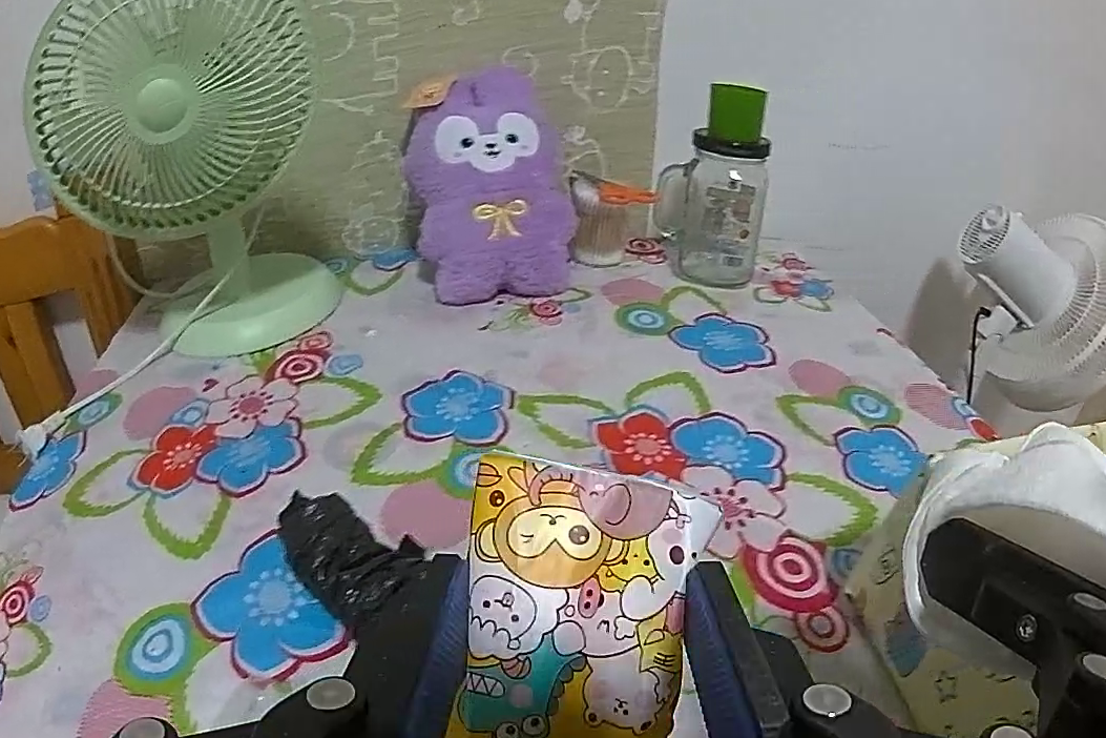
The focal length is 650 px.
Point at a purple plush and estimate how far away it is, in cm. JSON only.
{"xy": [480, 163], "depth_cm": 51.1}
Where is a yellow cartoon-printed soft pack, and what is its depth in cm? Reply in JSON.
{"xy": [579, 561], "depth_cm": 11.8}
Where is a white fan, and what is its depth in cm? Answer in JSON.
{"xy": [1069, 282], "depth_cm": 63.6}
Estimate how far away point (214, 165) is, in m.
0.356
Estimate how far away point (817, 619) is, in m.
0.287
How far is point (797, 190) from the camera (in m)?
0.707
